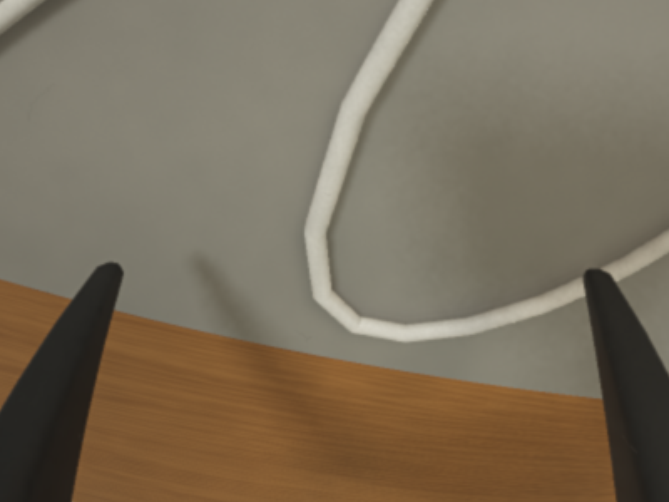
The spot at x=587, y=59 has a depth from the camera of 10.2 cm.
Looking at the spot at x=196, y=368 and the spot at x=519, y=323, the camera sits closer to the spot at x=519, y=323.
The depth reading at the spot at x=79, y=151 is 12.7 cm.
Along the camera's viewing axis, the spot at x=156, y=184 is 13.2 cm out.
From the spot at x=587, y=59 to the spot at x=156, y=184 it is 8.7 cm.
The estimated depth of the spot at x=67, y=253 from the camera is 15.3 cm.
